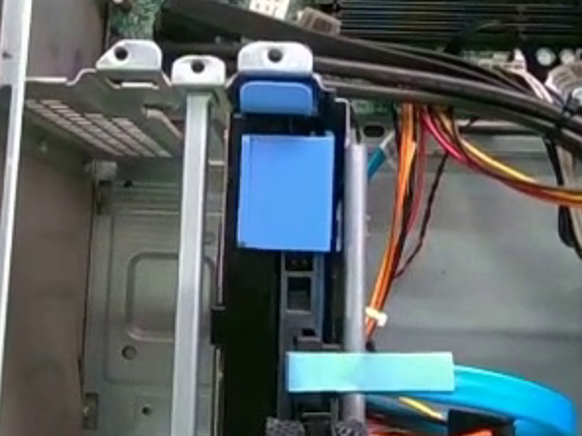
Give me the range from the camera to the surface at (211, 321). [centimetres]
18.1
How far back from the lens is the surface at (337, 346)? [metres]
0.181
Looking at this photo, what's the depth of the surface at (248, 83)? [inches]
6.9
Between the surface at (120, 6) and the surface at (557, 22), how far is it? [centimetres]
18.0
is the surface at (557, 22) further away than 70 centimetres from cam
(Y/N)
N.
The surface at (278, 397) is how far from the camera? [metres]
0.177
